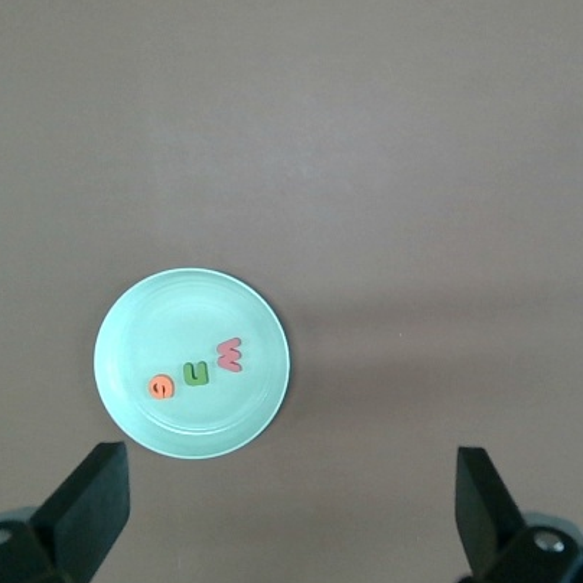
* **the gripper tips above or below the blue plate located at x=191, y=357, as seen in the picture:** below
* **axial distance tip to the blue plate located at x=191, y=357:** 41.7cm
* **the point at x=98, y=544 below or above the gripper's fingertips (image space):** below
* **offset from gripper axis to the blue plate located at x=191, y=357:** left: 13.6cm / down: 9.7cm
